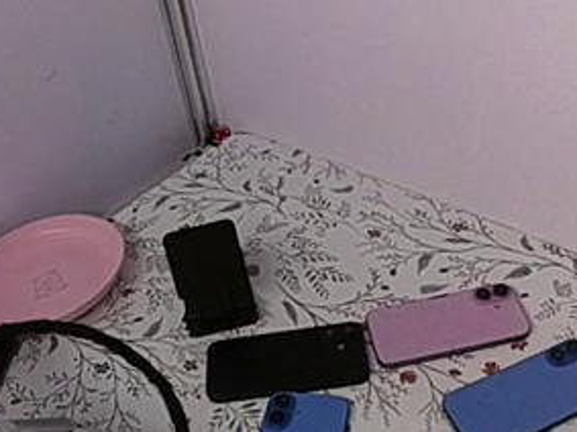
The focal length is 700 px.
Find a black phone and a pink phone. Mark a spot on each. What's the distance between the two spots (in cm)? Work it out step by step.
Black phone: at (321, 357), depth: about 62.0 cm
Pink phone: at (453, 322), depth: about 62.6 cm
Difference in the image plane: about 12.7 cm
Depth difference = 62.6 - 62.0 = 0.6 cm
Total distance = sqrt(difference in the image plane^2 + depth difference^2) = sqrt(12.7^2 + 0.6^2) = 12.7 cm
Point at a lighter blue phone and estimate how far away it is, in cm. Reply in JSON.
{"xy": [506, 408], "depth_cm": 54.3}
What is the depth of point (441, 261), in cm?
70.0
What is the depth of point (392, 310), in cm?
65.0
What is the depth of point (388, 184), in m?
0.81
